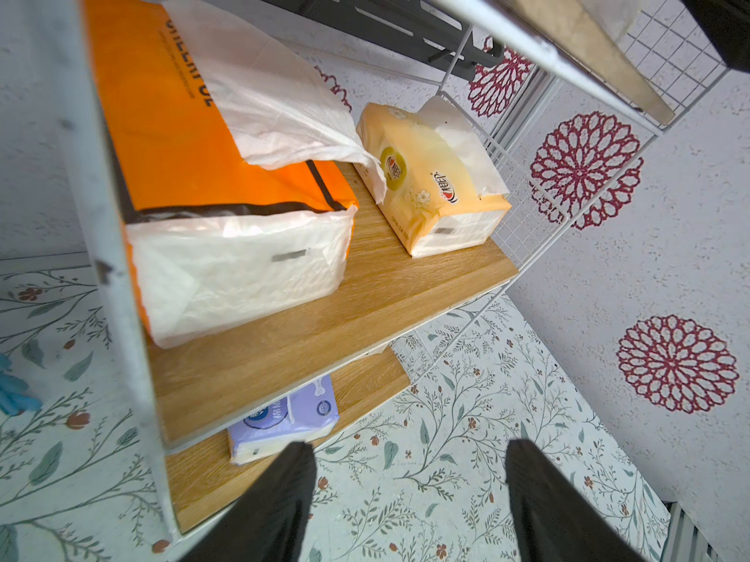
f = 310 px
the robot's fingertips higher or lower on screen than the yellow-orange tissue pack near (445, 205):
Lower.
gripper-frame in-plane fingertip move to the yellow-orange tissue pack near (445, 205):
0.019m to the right and 0.029m up.
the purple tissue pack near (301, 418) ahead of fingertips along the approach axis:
0.161m.
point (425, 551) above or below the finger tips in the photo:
Below.
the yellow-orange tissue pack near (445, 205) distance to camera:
0.227m.
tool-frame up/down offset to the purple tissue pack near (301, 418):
0.174m down.
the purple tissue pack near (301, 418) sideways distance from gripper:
0.118m to the left.
